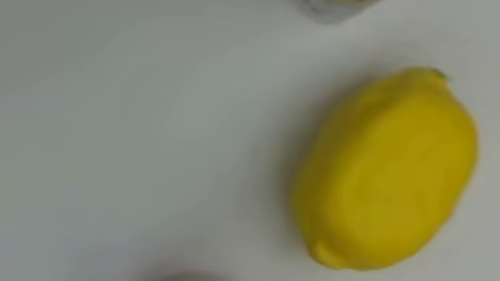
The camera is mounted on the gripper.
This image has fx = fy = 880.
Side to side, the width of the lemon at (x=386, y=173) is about 6.0 cm.
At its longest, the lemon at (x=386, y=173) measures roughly 8.5 cm.
